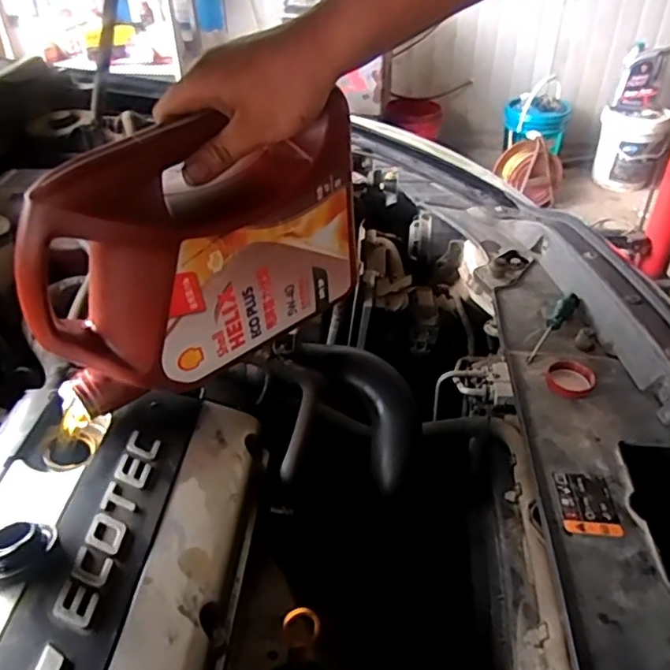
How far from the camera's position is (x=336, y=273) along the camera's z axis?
58.8cm

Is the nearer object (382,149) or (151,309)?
(151,309)

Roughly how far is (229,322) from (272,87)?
202 mm

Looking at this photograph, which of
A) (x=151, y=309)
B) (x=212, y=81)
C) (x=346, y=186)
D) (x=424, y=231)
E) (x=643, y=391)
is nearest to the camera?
(x=212, y=81)

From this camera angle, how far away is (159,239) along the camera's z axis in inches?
17.85

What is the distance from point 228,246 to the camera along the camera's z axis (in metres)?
0.483

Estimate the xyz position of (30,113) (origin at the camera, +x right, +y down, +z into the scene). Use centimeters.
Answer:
(-46.9, -34.0, 92.8)

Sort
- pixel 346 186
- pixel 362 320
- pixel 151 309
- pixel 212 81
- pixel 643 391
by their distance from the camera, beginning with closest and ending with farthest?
pixel 212 81 < pixel 151 309 < pixel 346 186 < pixel 643 391 < pixel 362 320

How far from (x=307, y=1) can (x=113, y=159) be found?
8.376ft

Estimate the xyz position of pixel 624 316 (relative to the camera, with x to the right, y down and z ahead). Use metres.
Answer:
(0.308, -0.020, 0.640)

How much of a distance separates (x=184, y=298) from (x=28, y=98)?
2.187 ft

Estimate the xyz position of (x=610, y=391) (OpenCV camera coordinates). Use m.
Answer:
(0.273, 0.056, 0.596)

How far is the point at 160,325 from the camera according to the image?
1.616 feet

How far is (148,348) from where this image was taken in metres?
0.498

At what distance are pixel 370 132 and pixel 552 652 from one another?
0.784 meters

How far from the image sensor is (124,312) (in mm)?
477

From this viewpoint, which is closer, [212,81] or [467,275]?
[212,81]

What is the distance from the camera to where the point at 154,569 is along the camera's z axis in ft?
1.512

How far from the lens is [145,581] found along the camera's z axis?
1.486 ft

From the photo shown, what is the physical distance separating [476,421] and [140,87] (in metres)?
0.837

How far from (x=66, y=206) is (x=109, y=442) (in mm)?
219

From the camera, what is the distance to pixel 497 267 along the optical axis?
76.2 cm

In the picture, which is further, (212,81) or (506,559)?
(506,559)
